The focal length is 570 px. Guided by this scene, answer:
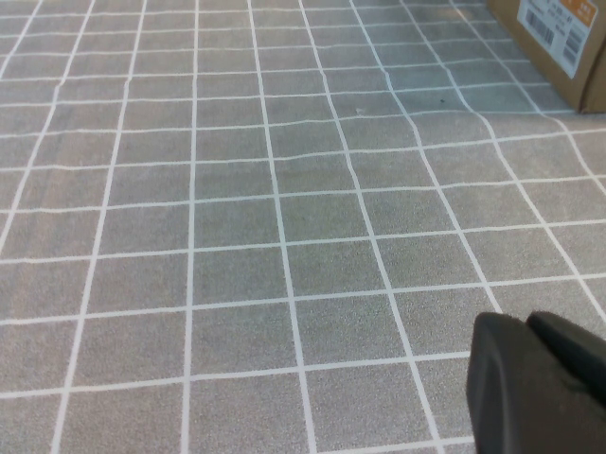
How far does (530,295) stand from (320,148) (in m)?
0.160

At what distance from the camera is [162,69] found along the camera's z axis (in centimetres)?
44.7

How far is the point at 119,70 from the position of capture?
445 millimetres

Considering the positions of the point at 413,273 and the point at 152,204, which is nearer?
the point at 413,273

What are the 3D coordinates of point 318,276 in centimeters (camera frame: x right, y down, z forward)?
(0.9, 1.9, 28.8)

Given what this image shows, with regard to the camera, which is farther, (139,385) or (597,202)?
(597,202)

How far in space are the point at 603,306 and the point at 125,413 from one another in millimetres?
222

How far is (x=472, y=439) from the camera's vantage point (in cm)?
22.5

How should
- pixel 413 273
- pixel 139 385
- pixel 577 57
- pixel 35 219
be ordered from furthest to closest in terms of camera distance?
pixel 577 57
pixel 35 219
pixel 413 273
pixel 139 385

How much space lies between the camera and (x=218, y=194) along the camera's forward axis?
336 millimetres

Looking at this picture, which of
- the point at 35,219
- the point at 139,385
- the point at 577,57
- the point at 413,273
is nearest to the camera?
the point at 139,385

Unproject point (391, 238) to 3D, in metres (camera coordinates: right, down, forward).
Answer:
(0.049, 0.000, 0.309)

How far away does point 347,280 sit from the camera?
0.286 m

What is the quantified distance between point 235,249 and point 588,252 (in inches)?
7.29

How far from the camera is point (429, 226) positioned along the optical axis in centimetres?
31.7

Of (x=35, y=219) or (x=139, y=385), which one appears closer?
(x=139, y=385)

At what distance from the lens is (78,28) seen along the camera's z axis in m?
0.499

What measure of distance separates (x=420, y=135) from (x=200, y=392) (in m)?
0.232

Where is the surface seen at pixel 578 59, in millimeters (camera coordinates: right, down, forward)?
(192, -125, 400)

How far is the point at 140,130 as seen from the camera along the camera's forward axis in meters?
0.384

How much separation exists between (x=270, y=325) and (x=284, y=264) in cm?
4.1

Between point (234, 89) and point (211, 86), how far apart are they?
1.8 cm

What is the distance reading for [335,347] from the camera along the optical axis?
25.6 cm
